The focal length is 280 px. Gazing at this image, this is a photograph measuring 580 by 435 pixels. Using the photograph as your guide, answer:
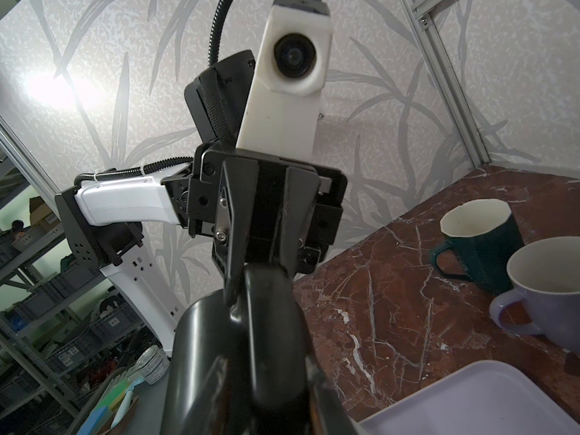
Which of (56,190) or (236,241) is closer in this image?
(236,241)

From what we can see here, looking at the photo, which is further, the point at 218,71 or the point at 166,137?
the point at 166,137

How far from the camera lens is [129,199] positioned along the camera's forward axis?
1.038ft

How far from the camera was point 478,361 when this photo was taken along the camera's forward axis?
36.0cm

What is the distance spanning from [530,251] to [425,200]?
1.554 feet

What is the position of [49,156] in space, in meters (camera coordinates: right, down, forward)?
(-0.669, -0.158, 0.697)

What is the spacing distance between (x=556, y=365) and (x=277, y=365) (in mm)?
401

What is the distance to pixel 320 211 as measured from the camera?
19.1 cm

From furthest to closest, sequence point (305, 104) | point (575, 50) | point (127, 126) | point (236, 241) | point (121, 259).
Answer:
point (127, 126) > point (575, 50) > point (121, 259) > point (305, 104) > point (236, 241)

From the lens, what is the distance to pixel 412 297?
517 millimetres

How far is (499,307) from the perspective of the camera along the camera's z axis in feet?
1.117

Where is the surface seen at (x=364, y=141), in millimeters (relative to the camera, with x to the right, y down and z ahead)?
(197, -193, 764)

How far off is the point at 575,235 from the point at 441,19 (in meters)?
0.488

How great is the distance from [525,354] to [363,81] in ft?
1.992

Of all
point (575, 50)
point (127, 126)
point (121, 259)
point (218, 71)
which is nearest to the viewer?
point (218, 71)

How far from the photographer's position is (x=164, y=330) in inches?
17.91

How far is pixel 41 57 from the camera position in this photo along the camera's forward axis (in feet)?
2.064

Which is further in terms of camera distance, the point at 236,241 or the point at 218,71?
the point at 218,71

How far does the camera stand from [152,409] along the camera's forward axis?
649 millimetres

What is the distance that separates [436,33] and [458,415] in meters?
0.719

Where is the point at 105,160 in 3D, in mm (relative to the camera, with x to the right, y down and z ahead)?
(-514, -149, 714)

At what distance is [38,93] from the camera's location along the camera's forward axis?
65.1 cm

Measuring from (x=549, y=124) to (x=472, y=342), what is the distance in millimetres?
444
